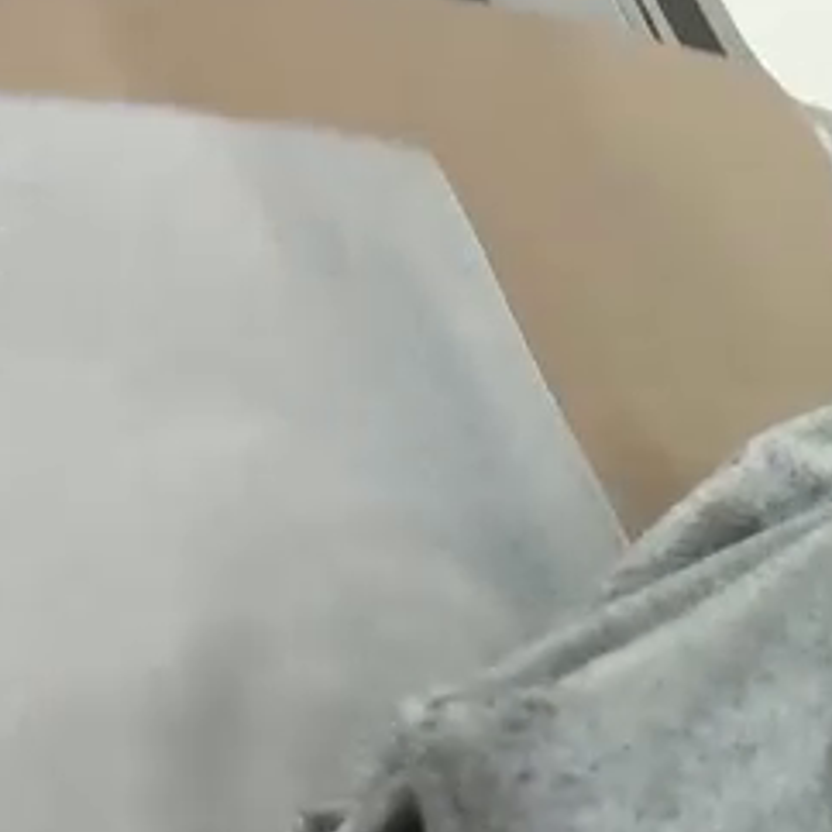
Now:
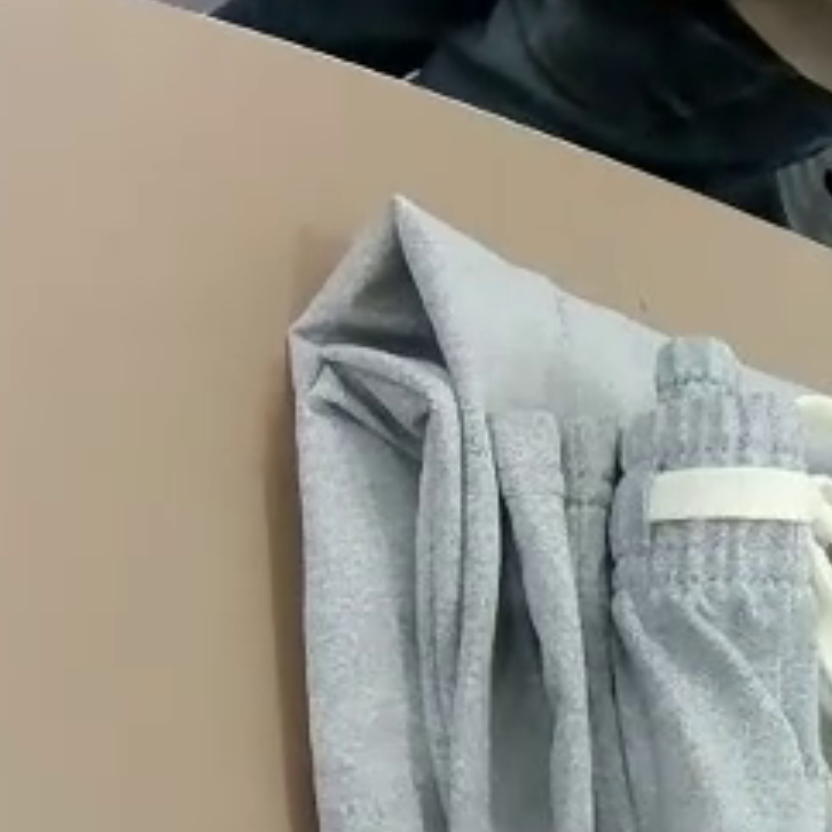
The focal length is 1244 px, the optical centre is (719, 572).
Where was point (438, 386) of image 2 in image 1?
out of view
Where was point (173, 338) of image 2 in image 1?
out of view
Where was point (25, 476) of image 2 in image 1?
out of view
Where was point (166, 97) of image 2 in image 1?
out of view
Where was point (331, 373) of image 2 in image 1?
out of view
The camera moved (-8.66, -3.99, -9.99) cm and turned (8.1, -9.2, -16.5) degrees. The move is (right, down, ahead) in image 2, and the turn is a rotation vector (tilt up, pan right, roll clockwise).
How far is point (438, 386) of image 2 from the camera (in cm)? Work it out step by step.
In image 1: out of view, so can't triangulate
Depth: about 23.1 cm
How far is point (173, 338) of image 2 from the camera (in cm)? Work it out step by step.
In image 1: out of view, so can't triangulate
Depth: about 21.7 cm
